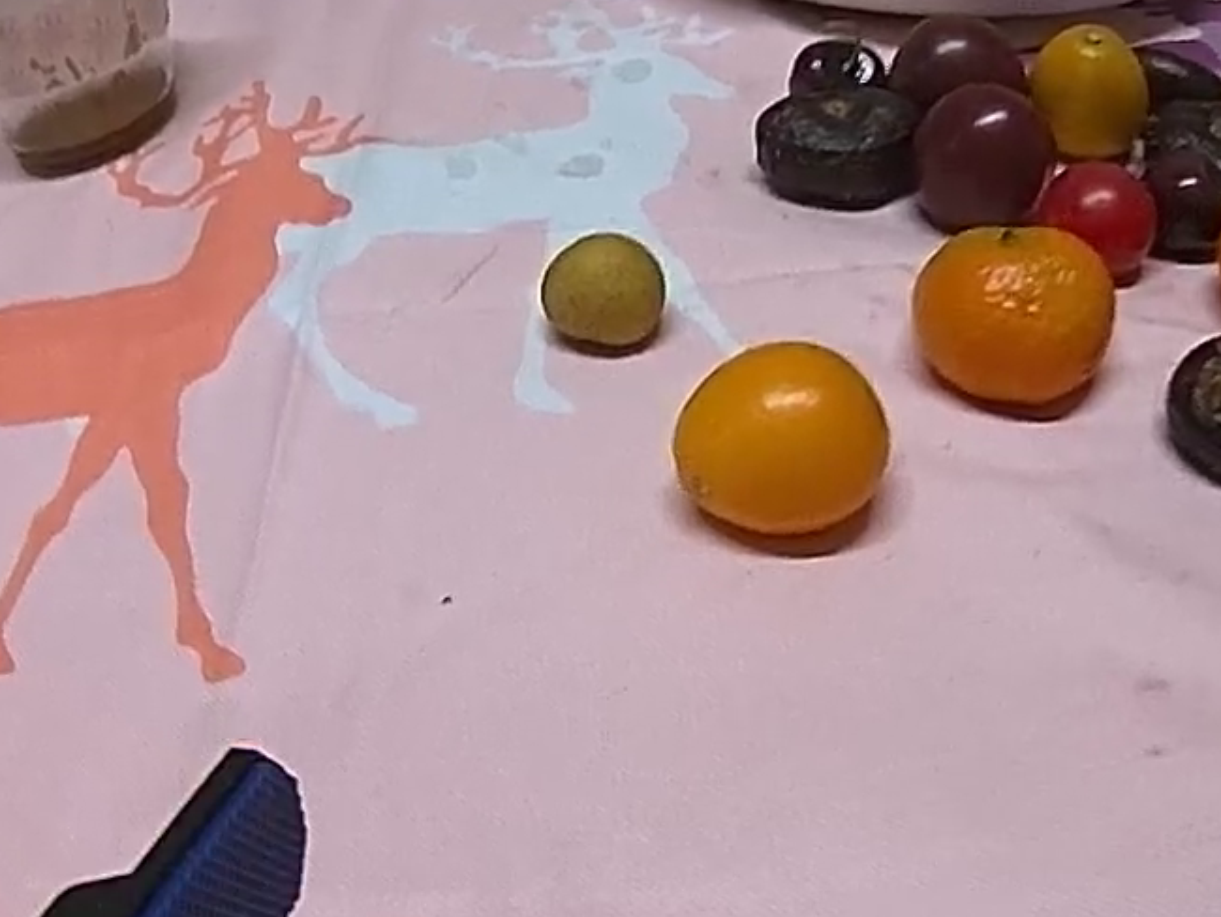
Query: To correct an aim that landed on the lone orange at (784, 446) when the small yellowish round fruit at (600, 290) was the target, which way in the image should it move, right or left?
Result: Left.
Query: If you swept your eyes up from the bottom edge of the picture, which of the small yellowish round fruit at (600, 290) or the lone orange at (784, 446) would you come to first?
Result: The lone orange.
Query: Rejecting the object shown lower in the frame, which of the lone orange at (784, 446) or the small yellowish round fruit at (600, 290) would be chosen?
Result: The small yellowish round fruit.
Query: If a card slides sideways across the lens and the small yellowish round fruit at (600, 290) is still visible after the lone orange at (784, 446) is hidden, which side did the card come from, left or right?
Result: Right.
